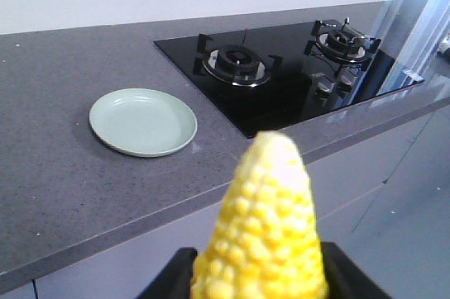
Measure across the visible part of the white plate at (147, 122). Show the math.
Real span: about 19.5 cm
Opposite edges: (90, 122), (196, 122)
Apparent span = 196 - 90 = 106 px
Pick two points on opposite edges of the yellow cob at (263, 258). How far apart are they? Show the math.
Real span: about 3.2 cm
Opposite edges: (196, 258), (321, 258)
Apparent span = 321 - 196 = 125 px
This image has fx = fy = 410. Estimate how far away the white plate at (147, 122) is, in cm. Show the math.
Depth = focal length * real span / apparent span = 410 * 19.5 / 106 = 75.4 cm
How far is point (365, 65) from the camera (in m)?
1.251
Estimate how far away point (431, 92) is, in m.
1.250
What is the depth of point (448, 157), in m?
1.922
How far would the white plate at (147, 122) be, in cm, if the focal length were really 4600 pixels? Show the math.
Depth = focal length * real span / apparent span = 4600 * 19.5 / 106 = 846.2 cm
